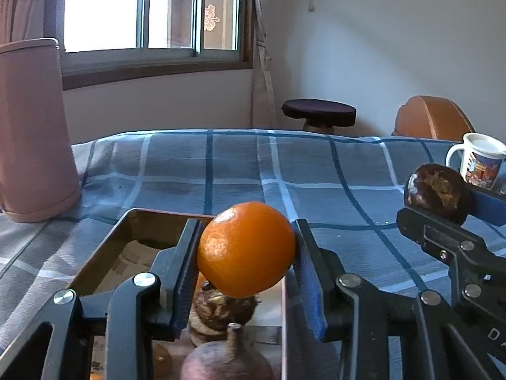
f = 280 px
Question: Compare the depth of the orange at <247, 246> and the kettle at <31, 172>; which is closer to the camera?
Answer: That would be the orange.

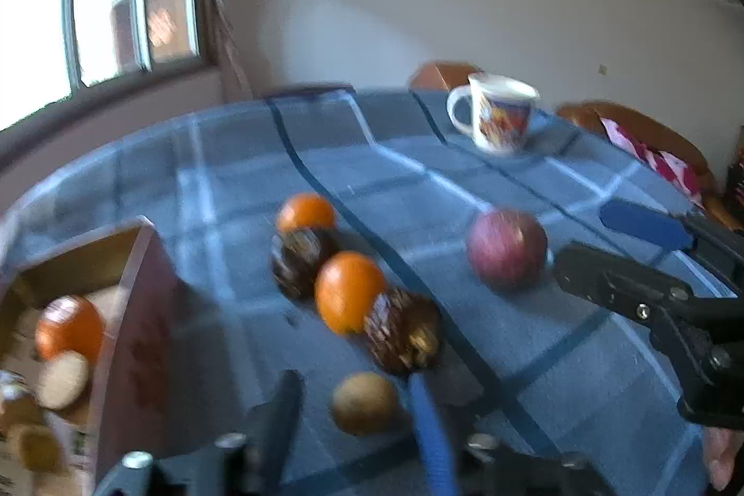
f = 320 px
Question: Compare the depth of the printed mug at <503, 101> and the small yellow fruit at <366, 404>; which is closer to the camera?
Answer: That would be the small yellow fruit.

